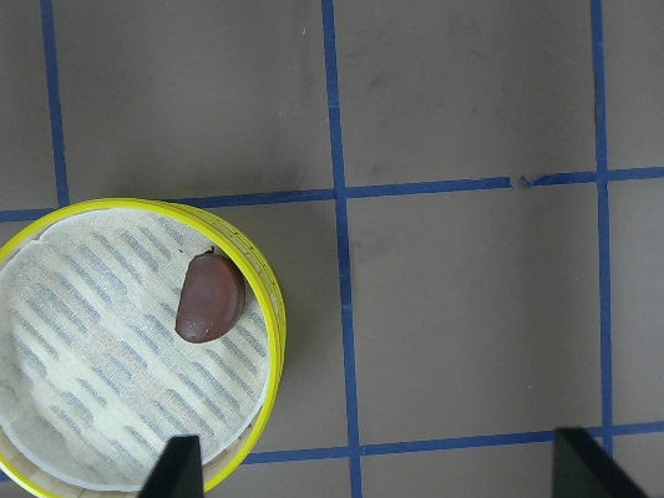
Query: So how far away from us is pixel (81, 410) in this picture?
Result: Depth: 43.5 cm.
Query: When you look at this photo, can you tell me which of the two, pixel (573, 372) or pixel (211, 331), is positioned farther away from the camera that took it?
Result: Pixel (573, 372), I'd say.
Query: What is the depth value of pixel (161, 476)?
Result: Estimated at 12.5 cm.
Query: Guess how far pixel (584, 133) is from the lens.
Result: Approximately 51.0 cm.
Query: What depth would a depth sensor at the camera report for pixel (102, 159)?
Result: About 50.3 cm from the camera.
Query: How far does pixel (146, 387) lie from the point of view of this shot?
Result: About 43.8 cm from the camera.
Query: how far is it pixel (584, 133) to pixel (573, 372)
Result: Estimated: 21.9 cm.
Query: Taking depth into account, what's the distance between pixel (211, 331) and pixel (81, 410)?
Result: Somewhere around 12.2 cm.
